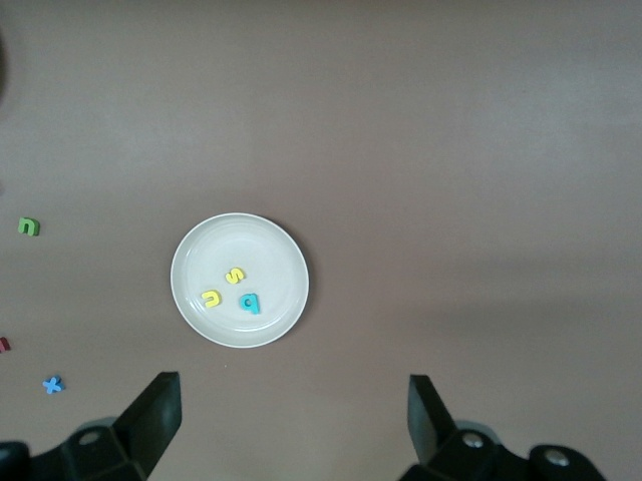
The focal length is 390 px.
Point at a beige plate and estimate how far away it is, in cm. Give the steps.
Location: (276, 252)
Edge pixels: (171, 280), (308, 280)
Size in the image = 308 − 171 = 137 px
Real size ≈ 19.8 cm
Depth = focal length × real size / size in the image = 390 × 19.8 / 137 = 56.4 cm
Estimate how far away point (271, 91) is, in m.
0.535
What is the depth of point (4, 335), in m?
0.603
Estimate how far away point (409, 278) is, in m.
0.566
